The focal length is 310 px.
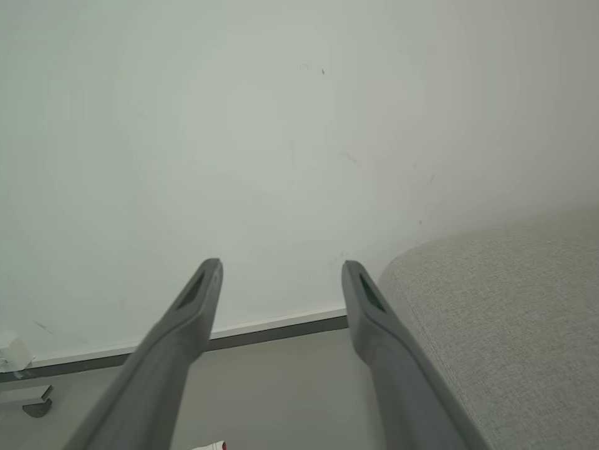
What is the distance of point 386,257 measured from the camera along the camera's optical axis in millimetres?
711

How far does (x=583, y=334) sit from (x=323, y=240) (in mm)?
497

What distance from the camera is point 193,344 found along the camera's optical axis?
0.079 m

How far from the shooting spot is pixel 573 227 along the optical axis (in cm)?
35.1

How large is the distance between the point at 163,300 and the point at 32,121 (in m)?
0.477

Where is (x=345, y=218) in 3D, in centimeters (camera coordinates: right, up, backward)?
(10.0, 1.4, -67.5)

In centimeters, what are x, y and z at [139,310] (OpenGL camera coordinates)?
(-42.6, -22.7, -77.0)

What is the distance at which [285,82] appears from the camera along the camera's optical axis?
57.4cm

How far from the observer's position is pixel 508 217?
0.678 meters

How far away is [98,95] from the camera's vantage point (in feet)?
1.901

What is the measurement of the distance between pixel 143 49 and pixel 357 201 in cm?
49.8

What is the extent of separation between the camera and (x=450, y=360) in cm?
27.1

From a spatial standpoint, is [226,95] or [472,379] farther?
[226,95]

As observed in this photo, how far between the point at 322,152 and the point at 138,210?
1.381 ft

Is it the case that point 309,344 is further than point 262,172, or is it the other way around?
point 309,344

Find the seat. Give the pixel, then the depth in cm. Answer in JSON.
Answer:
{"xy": [542, 313], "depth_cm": 26.3}

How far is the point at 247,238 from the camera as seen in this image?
69.3 centimetres

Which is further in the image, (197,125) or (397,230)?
(397,230)
